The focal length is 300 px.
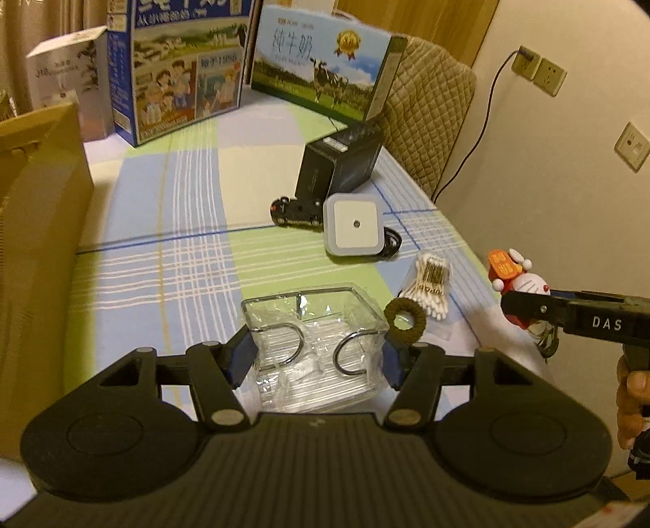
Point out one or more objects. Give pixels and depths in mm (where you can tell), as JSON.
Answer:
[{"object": "toy", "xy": [514, 276], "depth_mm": 207}, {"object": "desk", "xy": [162, 260], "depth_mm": 277}, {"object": "cardboard box", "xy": [36, 227]}, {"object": "cotton swab pack", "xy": [430, 284], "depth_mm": 307}, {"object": "white square night light", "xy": [354, 229], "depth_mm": 314}, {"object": "clear plastic box", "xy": [315, 345]}]

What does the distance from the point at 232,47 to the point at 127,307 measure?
1.400ft

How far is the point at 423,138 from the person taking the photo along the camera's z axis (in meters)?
0.832

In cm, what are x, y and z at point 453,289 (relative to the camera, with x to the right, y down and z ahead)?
(16.4, 4.0, 33.7)

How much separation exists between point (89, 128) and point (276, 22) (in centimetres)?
40.3

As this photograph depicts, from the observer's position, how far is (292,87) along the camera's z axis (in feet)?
1.813

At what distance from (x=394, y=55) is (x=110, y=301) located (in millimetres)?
586

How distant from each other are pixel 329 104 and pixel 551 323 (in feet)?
1.750

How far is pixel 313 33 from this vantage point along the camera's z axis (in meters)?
0.456

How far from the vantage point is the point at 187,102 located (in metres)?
0.410

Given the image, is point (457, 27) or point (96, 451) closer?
point (96, 451)

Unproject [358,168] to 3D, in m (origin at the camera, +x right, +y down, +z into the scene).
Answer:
(0.052, -0.113, 0.378)

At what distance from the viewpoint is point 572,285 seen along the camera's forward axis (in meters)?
0.599

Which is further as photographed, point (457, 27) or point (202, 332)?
point (457, 27)

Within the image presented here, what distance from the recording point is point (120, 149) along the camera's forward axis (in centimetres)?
37.5

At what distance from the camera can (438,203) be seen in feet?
3.387

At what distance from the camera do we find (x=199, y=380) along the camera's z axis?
7.4cm

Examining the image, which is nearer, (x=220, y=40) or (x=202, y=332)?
(x=202, y=332)
